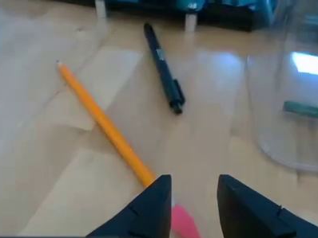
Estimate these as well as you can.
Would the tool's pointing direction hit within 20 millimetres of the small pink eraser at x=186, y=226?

No.

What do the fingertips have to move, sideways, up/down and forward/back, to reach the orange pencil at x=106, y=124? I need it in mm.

56 millimetres left, 7 millimetres up, 80 millimetres forward.

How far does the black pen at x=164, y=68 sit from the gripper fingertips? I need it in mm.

143 millimetres.

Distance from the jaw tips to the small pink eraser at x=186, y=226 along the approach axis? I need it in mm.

18 millimetres.

